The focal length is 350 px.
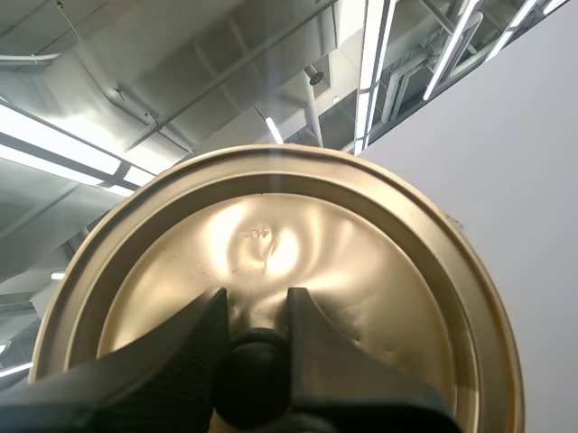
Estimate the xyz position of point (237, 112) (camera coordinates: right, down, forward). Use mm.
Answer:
(-342, -616, 2091)

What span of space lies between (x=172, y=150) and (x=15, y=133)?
102.8 cm

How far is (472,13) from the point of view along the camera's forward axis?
2265 mm

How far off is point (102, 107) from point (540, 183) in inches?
68.53

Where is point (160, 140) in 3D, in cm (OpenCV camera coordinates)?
(-74.5, -41.6, 192.9)

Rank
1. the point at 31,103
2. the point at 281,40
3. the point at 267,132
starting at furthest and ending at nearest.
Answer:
1. the point at 267,132
2. the point at 281,40
3. the point at 31,103

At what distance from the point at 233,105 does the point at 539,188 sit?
6.084ft

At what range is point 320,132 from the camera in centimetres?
346.8

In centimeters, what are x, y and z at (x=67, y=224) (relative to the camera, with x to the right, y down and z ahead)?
(-144.7, 5.5, 220.8)

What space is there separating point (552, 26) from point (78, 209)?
94.79 inches

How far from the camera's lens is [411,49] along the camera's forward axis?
111.07 inches

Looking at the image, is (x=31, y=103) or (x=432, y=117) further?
(x=31, y=103)

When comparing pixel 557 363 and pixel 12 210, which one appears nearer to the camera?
pixel 557 363

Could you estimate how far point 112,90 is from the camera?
1.558 m

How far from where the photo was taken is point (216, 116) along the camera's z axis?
2.029 metres

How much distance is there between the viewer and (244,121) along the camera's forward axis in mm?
2443

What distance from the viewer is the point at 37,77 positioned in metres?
1.415

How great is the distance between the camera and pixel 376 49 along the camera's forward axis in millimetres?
1945

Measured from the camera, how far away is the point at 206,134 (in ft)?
7.001

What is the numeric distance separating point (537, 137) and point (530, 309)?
19.0 cm

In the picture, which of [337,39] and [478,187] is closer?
[478,187]

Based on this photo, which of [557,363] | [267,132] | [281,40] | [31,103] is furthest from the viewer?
[267,132]

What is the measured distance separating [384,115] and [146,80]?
245.8cm
